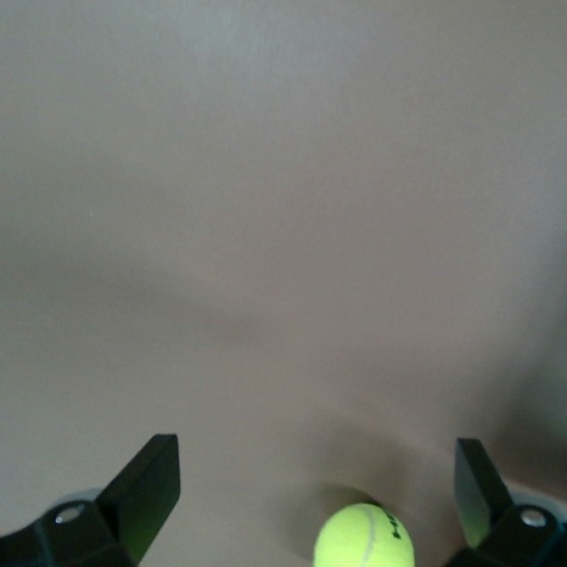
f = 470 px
Given the gripper's current pointing direction, how far ahead of the fingertips is the tennis ball?
0.118 meters.
Looking at the image, how far left or right of the fingertips is the tennis ball?
0.018 meters to the right.
